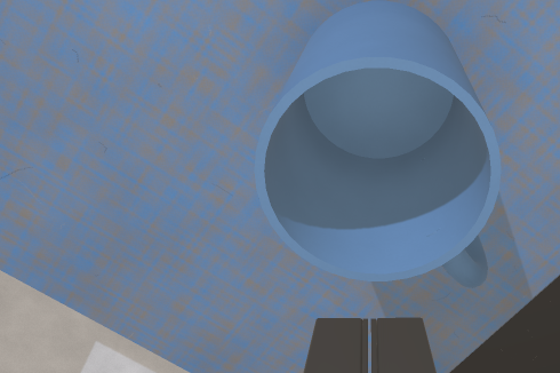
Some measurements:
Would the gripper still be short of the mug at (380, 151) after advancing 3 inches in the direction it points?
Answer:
Yes.
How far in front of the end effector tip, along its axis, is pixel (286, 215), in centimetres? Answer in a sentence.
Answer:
Along the tool axis, pixel (286, 215) sits beyond the tool tip by 7.9 centimetres.
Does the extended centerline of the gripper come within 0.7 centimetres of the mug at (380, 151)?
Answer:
No.
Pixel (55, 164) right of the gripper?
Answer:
No.
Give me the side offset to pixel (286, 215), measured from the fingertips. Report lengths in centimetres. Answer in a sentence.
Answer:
For the fingers to line up with pixel (286, 215), the hand should shift 2.7 centimetres left.
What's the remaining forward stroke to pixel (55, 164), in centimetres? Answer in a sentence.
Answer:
Counting only the direction the gripper points, pixel (55, 164) is ahead of the jaw tips by 17.7 centimetres.
